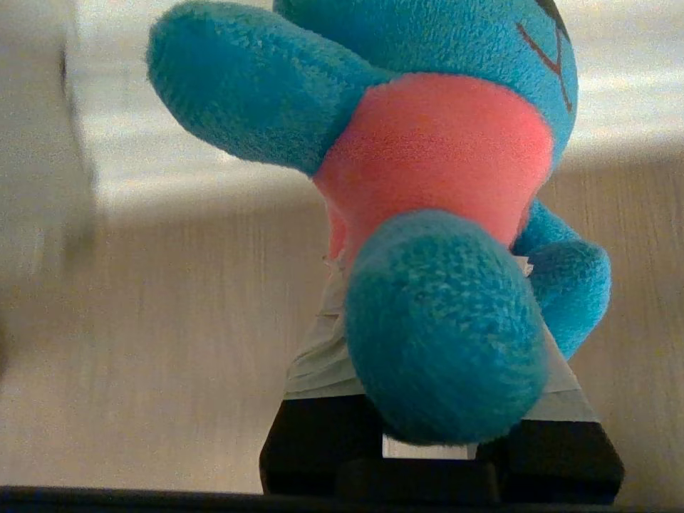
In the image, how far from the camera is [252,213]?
0.392 m

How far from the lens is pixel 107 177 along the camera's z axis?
307 mm

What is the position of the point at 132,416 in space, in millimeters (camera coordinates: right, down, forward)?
(-179, 137, 406)

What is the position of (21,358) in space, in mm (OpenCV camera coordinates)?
(-254, 81, 383)

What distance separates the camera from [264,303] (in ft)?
1.336

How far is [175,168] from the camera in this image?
1.028ft

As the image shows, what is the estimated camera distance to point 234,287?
1.313ft

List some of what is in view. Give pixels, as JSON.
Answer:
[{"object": "bear", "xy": [438, 156]}]

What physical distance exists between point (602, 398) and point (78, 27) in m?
0.562

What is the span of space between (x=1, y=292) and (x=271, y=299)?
204mm

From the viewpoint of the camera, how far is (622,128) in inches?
14.10

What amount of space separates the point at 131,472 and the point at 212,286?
182 millimetres

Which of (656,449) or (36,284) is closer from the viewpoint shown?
(36,284)

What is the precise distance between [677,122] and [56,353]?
54.5cm

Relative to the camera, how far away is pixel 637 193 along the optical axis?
0.447 metres

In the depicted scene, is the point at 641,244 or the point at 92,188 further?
the point at 641,244

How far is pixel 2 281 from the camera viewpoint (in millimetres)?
371

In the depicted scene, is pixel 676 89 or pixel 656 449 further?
pixel 656 449
